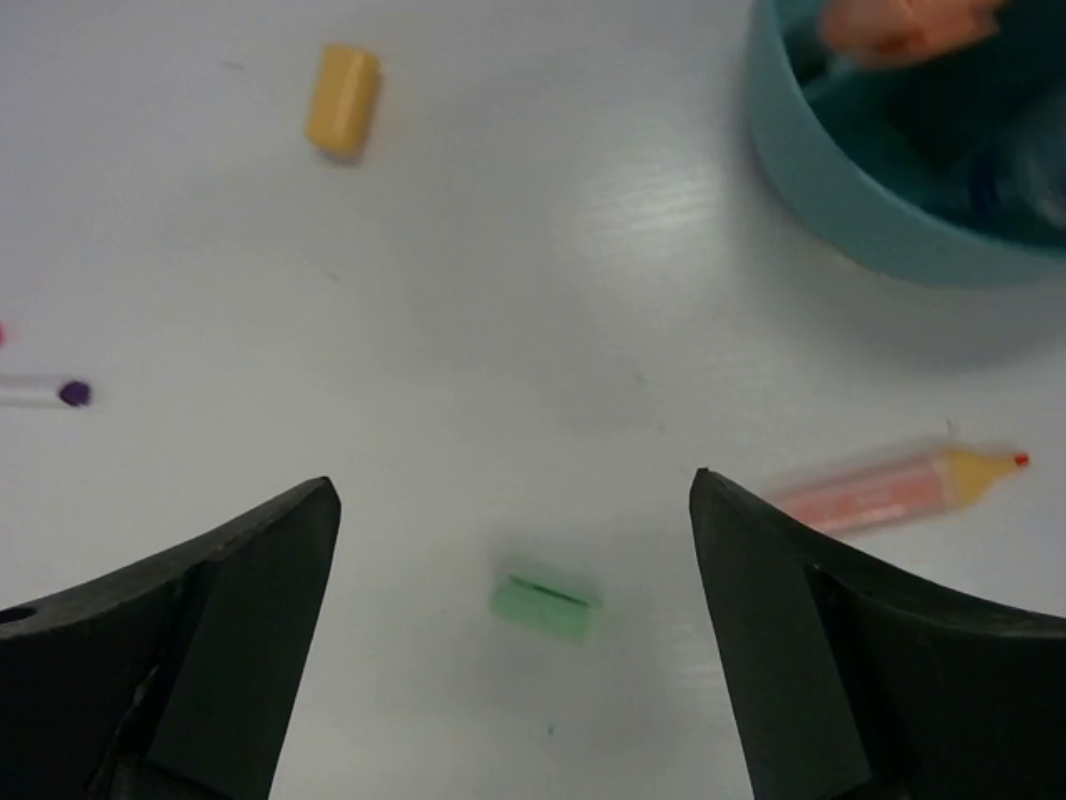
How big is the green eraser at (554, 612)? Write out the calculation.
Physical size: about 3.9 cm
Edges: (496, 592), (589, 624)
Size in pixels = sqrt((589 - 496)^2 + (624 - 592)^2) = 98 px
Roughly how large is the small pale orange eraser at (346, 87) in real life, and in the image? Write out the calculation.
Physical size: about 4.4 cm
Edges: (331, 155), (355, 48)
Size in pixels = sqrt((355 - 331)^2 + (155 - 48)^2) = 110 px
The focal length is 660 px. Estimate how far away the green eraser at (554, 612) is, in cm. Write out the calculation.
Distance = focal length * physical size / size in pixels = 660 * 3.9 / 98 = 26.3 cm
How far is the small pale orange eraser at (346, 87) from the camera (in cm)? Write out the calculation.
Distance = focal length * physical size / size in pixels = 660 * 4.4 / 110 = 26.4 cm
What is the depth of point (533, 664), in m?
0.279
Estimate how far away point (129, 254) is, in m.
0.311
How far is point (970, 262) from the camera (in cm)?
16.6
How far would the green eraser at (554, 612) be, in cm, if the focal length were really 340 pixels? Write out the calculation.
Distance = focal length * physical size / size in pixels = 340 * 3.9 / 98 = 13.5 cm
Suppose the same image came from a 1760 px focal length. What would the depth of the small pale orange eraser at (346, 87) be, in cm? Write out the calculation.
Distance = focal length * physical size / size in pixels = 1760 * 4.4 / 110 = 70.4 cm
